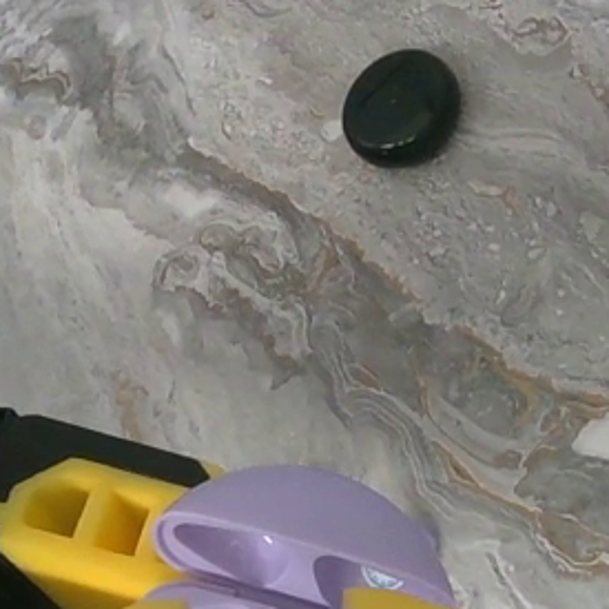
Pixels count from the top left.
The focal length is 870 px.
Does the round black puck have a width larger than 2cm? True or false?
true
Can you tell how far the round black puck is from the camera? Answer in a sentence.
Measured from the camera, the round black puck is 33.9cm away.
